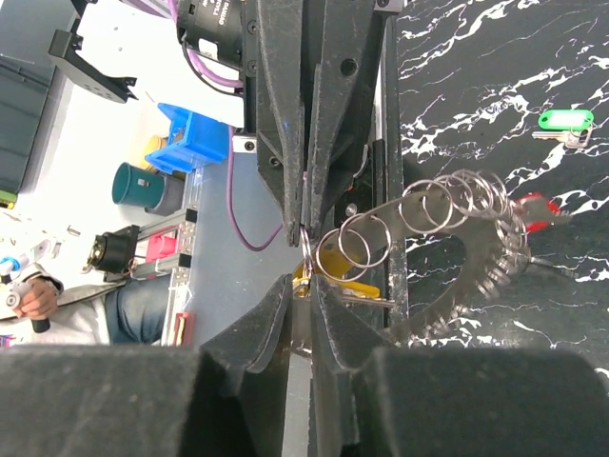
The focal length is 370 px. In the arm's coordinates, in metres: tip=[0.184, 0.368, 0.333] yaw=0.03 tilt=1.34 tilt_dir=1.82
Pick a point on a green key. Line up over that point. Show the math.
Green key: pixel (555, 119)
Where the gripper would land: (517, 342)
Error right in the picture ≈ 0.083 m
Error up in the picture ≈ 0.221 m
Picture right, in the arm's axes = (cos(yaw), sin(yaw)) = (cos(0.03), sin(0.03)) = (1.000, 0.030)
Picture up, in the arm's axes = (-sin(yaw), cos(yaw)) = (-0.030, 1.000)
Move = error right × picture right + error up × picture up = 0.083 × (1.000, 0.030) + 0.221 × (-0.030, 1.000) = (0.076, 0.223) m
New position = tip + move = (0.184, 0.368) + (0.076, 0.223) = (0.260, 0.591) m
Distance to move = √(0.076² + 0.223²) = 0.236 m
Lined up before the move (within 0.02 m)? 0.236 ≥ 0.02, so no
